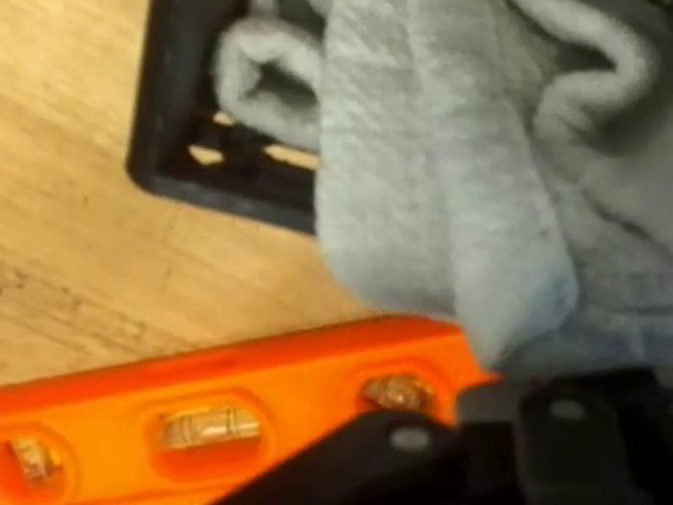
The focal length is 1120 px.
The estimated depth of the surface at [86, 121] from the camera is 0.30 m.
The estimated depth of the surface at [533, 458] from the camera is 0.11 m.
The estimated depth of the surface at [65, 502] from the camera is 0.33 m.
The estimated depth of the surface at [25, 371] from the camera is 0.33 m.
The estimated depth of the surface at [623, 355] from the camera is 0.14 m.
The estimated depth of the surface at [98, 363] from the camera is 0.33 m.
